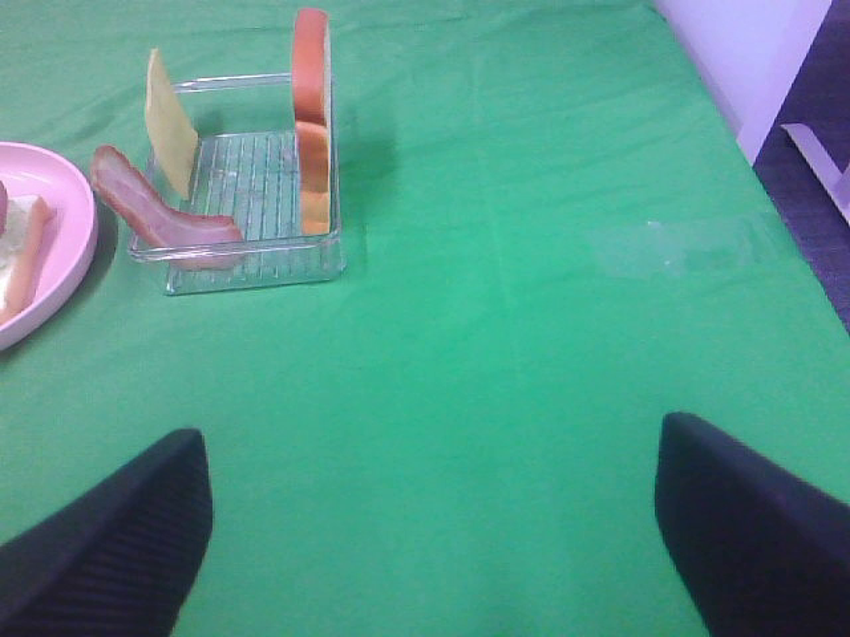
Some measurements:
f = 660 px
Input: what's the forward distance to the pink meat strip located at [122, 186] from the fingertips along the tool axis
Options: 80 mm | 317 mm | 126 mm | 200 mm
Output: 317 mm
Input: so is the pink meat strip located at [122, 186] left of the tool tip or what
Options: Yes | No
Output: Yes
